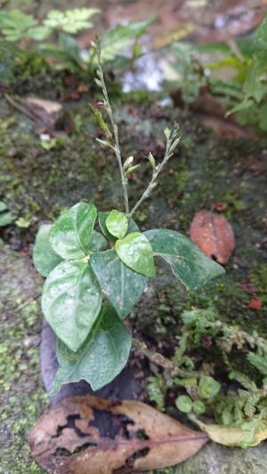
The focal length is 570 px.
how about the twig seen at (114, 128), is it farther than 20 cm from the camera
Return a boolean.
True
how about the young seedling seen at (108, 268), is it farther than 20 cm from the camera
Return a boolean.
True
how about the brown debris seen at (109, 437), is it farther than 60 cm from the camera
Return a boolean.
False
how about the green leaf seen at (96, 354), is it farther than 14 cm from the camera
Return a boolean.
True
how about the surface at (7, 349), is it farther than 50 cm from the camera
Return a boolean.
False
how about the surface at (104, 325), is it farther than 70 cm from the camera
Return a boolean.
False
